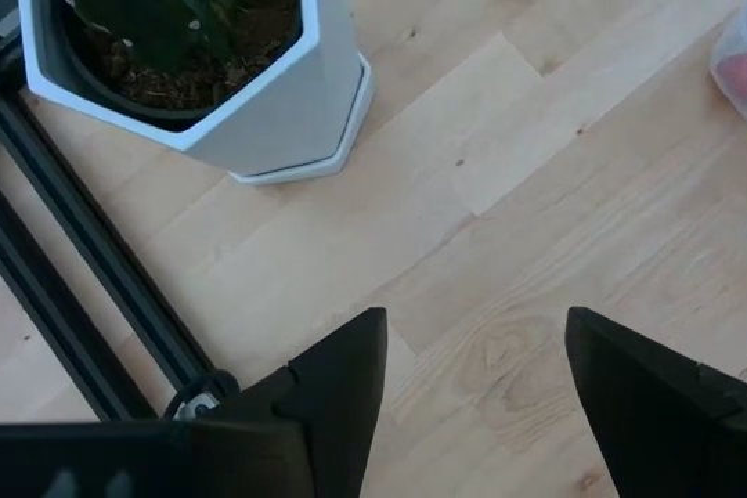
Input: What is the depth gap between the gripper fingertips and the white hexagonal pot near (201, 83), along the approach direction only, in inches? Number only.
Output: 4.7
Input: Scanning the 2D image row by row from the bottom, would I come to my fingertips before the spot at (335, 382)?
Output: no
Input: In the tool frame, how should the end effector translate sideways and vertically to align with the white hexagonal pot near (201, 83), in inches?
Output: left: 4.7, up: 2.3
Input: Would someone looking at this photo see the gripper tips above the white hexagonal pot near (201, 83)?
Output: no
